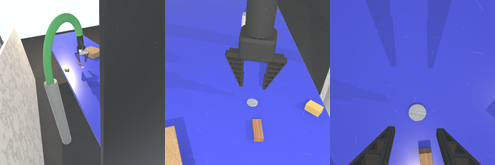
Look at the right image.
**Question:** How far is the surface at (435,4) from me, looking through this camera? Reply in plain English.
**Answer:** The distance from the camera to the surface at (435,4) is 13.0 cm.

**Question:** Less than 7 cm between the lens and the surface at (354,91)? (Y/N)
**Answer:** N.

**Question:** Give me the depth of the coin located at (417,112). Reply in plain English.
**Answer:** The photo places the coin located at (417,112) at a depth of 14.6 cm.

**Question:** What distance separates the surface at (338,63) from the camera? Reply in plain English.
**Answer:** In camera coordinates, the surface at (338,63) has a depth of 13.9 cm.

**Question:** Tell me the distance from the viewpoint to the surface at (481,13). Reply in plain English.
**Answer:** The camera depth at the surface at (481,13) is 13.1 cm.

